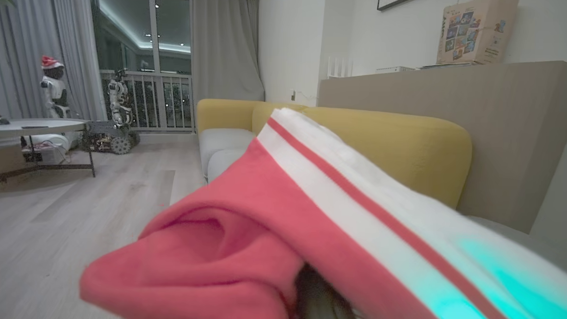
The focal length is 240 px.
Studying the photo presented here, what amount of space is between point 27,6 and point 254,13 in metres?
2.692

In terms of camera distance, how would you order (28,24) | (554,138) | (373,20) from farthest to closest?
(28,24) > (373,20) > (554,138)

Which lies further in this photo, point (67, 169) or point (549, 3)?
point (67, 169)

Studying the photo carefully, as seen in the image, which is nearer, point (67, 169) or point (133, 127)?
point (67, 169)

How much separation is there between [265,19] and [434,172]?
3.321 meters

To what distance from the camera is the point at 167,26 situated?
3.532 metres

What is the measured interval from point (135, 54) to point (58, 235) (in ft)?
10.152

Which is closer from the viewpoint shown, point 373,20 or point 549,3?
point 549,3

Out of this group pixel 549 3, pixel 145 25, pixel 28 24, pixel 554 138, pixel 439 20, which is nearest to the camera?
pixel 554 138

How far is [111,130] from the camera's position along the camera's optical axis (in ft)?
9.422

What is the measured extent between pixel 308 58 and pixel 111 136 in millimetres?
2443

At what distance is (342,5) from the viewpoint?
201.8 centimetres

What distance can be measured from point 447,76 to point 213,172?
1.244 meters

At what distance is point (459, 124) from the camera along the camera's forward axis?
0.925 m

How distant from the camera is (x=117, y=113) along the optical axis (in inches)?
113.74

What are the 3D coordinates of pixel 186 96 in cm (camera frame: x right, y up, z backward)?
(-150.7, 97.5, -377.3)

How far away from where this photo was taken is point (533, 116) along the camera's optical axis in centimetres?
70.0

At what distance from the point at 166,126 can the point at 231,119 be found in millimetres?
1480

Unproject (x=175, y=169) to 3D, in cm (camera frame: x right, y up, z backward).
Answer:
(-106.3, -10.2, -239.2)

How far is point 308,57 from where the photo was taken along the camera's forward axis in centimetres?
225.6

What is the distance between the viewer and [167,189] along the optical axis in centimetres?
187.9

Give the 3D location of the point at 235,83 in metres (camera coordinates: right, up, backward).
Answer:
(-0.708, 1.120, -3.619)

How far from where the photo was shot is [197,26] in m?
3.376
